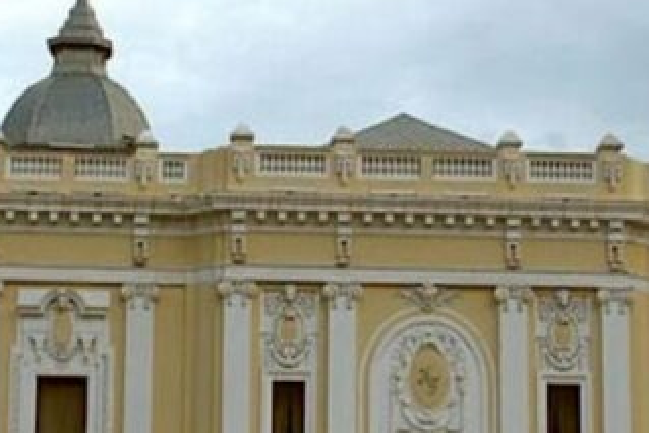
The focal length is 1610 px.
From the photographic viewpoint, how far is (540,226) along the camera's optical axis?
31584 mm

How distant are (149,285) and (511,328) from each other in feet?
23.5

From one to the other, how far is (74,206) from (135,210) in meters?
1.18

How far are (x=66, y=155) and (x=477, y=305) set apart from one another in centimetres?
868

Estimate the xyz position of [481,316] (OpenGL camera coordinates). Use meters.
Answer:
(3.08, -1.96, -31.52)

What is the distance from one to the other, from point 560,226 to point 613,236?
1064 mm

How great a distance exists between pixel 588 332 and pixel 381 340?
412 cm

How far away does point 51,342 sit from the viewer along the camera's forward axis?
3131 cm

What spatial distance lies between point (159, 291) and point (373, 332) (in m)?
4.29

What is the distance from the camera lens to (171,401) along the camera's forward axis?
103ft

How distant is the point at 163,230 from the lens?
3179cm

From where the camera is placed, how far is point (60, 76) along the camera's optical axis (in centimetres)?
3905

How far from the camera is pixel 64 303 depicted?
3144 centimetres

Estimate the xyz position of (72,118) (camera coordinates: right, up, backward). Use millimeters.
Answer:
(-5893, 2277, -37680)

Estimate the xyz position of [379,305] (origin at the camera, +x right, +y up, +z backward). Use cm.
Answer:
(107, -175, -3137)

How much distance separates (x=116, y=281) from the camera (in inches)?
1242

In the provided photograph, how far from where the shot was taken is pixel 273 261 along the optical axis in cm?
3124

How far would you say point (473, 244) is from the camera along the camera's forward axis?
31600 millimetres
